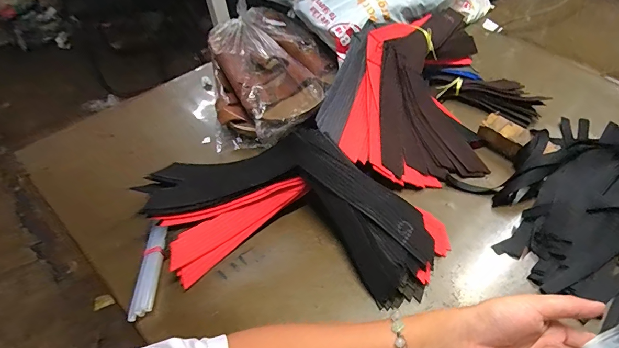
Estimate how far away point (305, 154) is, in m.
0.44
